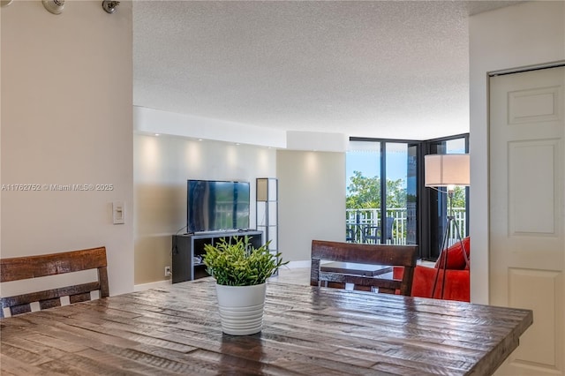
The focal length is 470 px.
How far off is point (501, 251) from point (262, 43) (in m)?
2.16

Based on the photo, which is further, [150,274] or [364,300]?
[150,274]

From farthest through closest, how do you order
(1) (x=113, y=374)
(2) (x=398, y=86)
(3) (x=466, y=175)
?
(2) (x=398, y=86)
(3) (x=466, y=175)
(1) (x=113, y=374)

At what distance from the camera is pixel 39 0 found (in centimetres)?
225

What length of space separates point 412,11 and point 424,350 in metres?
2.29

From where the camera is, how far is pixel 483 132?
114 inches

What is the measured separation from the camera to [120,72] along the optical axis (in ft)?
8.55

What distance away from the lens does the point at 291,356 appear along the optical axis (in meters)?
1.12

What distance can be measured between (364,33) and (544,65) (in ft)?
3.77

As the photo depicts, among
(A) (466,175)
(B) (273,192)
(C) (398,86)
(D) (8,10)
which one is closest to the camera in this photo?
(D) (8,10)

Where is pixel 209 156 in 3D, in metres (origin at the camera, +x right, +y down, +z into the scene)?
(-1.09, -0.47, 6.96)

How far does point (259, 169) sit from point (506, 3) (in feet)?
17.6

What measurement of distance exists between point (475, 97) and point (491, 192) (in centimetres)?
61

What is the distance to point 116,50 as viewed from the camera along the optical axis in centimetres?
259

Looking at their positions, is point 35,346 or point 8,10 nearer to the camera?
point 35,346

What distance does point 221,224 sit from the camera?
267 inches

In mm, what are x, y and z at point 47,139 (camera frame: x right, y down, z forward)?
(-1146, -239, 2277)

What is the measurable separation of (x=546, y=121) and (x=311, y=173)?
5790 millimetres

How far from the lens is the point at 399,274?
414 cm

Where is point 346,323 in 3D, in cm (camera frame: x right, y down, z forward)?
(19, 41, 141)

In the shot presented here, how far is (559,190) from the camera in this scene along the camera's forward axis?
8.74ft

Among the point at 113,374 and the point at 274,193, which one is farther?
the point at 274,193

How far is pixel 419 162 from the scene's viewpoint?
8.97m
